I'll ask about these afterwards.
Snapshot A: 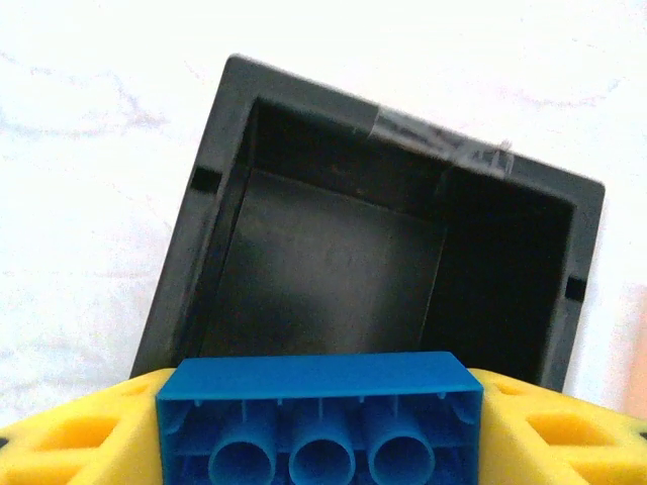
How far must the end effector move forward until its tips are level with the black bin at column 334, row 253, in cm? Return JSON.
{"value_cm": 9.6}
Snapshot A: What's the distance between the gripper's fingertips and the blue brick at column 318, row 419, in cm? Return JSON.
{"value_cm": 1.9}
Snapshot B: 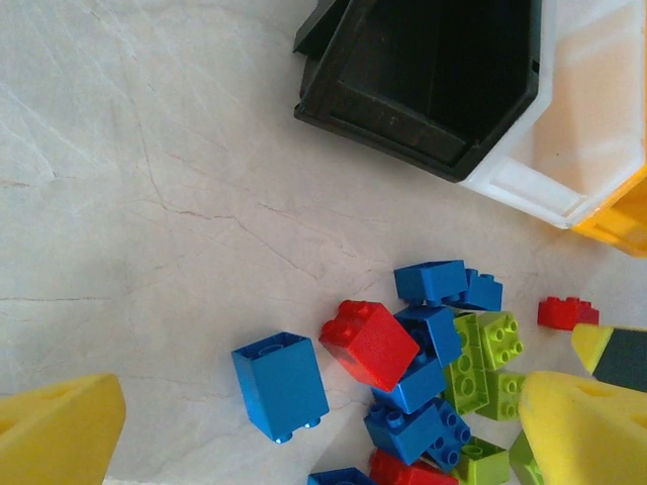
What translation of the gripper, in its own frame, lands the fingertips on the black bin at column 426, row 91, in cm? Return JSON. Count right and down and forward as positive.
{"right_cm": 7.7, "down_cm": -4.6, "forward_cm": 23.4}
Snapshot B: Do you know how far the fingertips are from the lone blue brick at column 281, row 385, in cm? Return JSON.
{"value_cm": 9.6}
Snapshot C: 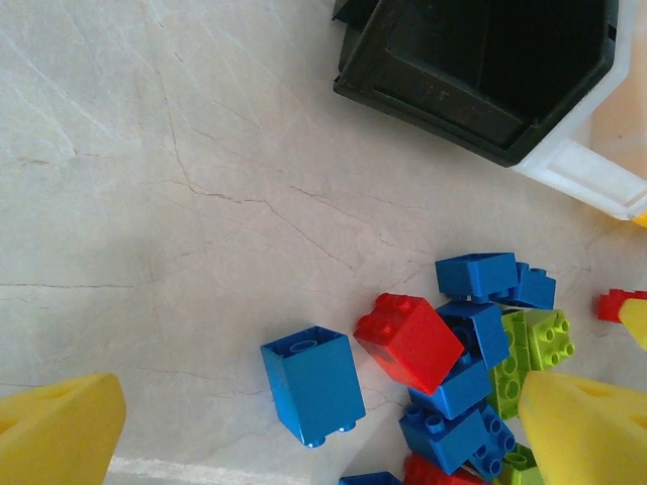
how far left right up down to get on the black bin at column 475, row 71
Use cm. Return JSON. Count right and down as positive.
{"right_cm": 10.2, "down_cm": -6.1}
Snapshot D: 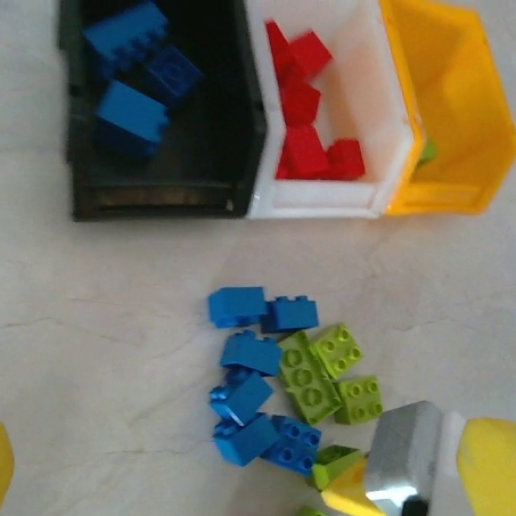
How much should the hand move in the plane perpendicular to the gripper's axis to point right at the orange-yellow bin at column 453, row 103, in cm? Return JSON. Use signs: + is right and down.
{"right_cm": 21.4, "down_cm": -3.4}
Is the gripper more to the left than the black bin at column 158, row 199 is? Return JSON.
{"value": false}
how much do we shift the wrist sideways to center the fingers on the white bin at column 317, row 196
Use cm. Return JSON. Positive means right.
{"right_cm": 6.5}
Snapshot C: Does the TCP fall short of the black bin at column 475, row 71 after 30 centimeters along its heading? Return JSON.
{"value": false}
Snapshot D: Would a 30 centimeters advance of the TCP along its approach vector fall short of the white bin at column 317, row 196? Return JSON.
{"value": false}
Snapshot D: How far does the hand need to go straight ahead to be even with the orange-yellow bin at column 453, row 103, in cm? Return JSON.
{"value_cm": 38.5}
